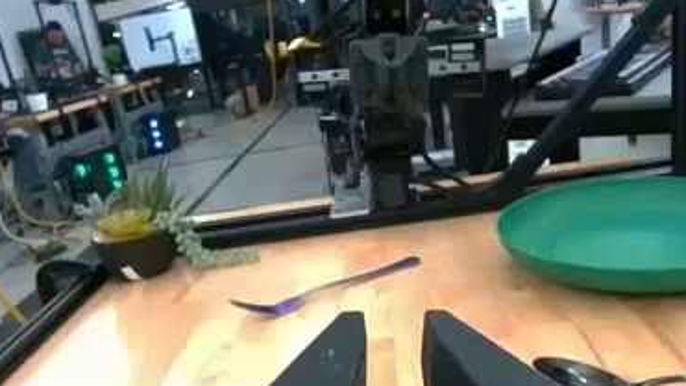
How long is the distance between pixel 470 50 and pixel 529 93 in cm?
49.9

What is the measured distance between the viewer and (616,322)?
452 millimetres

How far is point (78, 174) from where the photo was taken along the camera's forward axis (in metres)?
4.650

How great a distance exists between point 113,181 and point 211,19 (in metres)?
1.842

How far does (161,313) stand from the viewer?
0.608 metres

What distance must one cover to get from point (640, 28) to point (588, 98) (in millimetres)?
92

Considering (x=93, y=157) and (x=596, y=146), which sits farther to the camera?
(x=93, y=157)

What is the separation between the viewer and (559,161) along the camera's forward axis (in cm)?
90.4

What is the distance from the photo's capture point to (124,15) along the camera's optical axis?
5418 millimetres

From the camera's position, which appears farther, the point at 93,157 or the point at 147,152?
the point at 147,152

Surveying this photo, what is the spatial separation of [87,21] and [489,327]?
574.3 cm

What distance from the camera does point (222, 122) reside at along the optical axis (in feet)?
19.506

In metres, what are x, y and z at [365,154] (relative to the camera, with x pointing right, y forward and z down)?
(0.027, 0.750, -0.047)

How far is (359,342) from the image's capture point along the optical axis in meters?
0.090

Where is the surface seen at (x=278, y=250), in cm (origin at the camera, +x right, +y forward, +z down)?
(-8.0, 74.0, 7.2)

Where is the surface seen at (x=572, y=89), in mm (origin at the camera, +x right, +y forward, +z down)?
(372, 989, -167)

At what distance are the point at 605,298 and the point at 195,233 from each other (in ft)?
1.546

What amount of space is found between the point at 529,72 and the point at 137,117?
4.993 metres

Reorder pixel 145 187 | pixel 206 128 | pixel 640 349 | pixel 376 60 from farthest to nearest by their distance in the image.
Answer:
1. pixel 206 128
2. pixel 145 187
3. pixel 376 60
4. pixel 640 349

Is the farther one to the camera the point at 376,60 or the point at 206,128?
the point at 206,128

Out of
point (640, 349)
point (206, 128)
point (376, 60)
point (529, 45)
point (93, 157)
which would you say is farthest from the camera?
point (206, 128)

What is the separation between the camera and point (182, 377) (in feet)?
1.567

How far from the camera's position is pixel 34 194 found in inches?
180.43
